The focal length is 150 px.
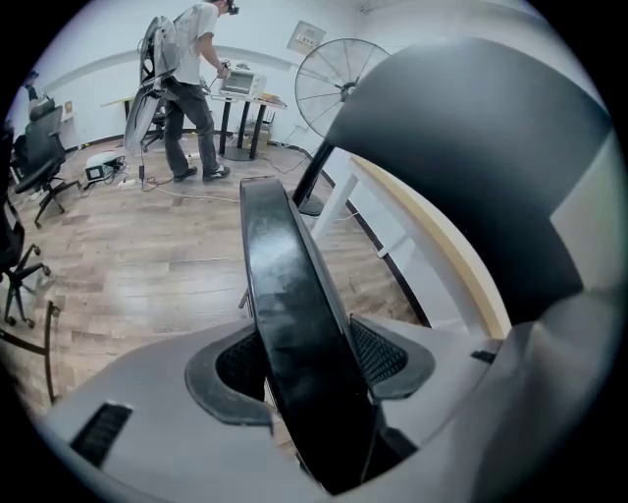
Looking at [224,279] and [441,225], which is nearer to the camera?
[441,225]

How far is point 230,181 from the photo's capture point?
1297 millimetres

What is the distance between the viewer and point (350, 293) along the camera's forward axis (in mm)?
1033

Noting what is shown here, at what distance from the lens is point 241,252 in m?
0.895

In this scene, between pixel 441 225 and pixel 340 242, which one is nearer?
pixel 441 225

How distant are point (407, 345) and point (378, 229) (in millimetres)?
1613

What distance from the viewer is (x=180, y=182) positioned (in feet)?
3.398

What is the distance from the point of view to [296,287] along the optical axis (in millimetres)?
93

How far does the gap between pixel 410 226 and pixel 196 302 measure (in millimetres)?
935

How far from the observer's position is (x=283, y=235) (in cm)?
10.6

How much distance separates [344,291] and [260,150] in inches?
93.58

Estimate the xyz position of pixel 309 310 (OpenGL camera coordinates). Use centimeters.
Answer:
(-0.2, -3.9, -8.6)

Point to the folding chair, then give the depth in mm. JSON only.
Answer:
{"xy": [283, 265], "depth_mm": 98}

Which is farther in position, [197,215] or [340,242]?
[340,242]

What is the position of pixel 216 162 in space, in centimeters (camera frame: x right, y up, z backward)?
(-89.3, 79.0, -112.9)

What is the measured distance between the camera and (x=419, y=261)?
1.145 metres

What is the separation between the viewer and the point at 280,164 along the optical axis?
194.2 centimetres

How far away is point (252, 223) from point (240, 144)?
99.11 inches
